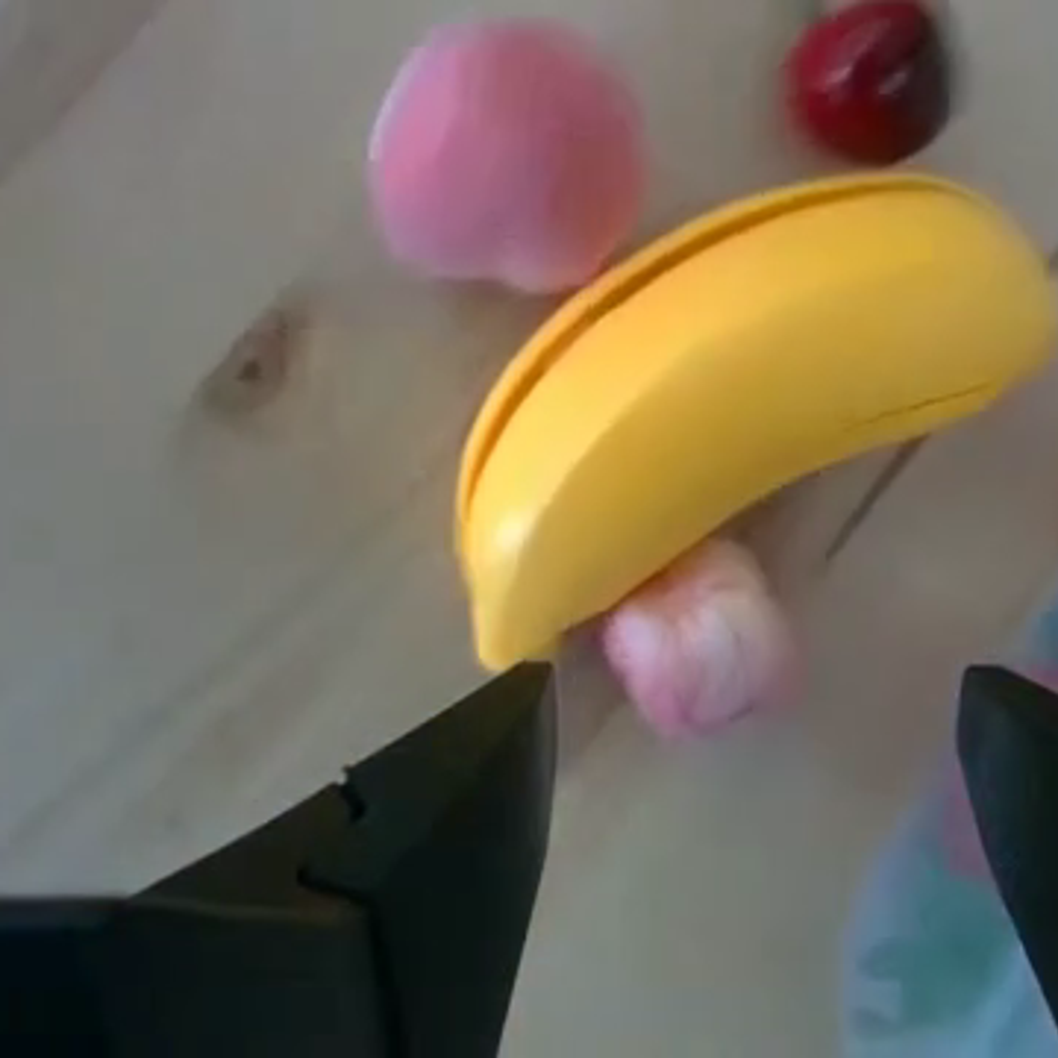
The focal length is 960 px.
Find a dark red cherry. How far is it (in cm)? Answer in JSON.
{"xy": [868, 74], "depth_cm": 12.5}
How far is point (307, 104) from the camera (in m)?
0.124
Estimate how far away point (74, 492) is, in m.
0.125
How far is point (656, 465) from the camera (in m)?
0.117
